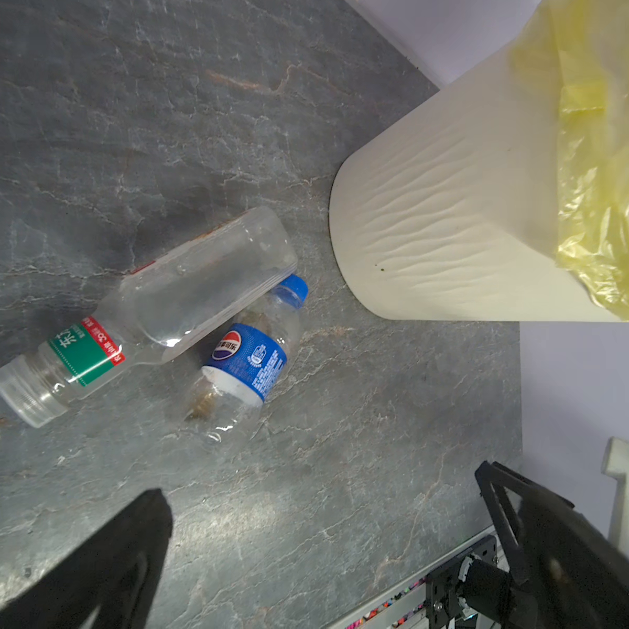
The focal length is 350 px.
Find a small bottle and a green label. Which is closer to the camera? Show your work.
Small bottle: at (245, 363), depth ≈ 27.7 cm
Green label: at (84, 348), depth ≈ 21.8 cm
Compare the depths: 21.8 < 27.7
Closer: green label
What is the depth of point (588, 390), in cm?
69.8
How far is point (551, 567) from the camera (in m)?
0.076
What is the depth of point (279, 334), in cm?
30.1
